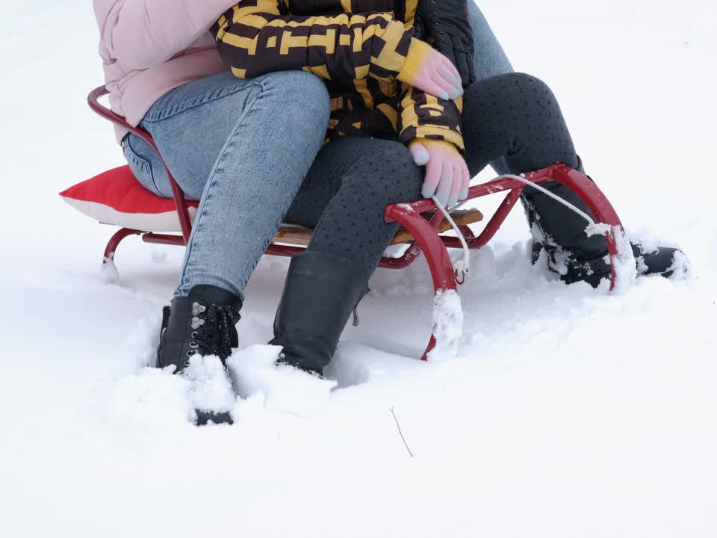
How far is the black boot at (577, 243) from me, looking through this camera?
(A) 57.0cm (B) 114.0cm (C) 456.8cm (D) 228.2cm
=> D
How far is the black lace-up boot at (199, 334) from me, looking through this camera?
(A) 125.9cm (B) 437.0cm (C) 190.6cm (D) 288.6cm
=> C
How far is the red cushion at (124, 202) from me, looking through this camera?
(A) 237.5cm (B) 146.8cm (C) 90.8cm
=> A
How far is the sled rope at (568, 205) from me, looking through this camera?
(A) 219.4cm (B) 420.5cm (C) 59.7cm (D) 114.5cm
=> A
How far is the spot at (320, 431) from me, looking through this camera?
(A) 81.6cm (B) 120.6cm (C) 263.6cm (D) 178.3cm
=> D
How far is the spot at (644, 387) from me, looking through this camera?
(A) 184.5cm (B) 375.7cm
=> A
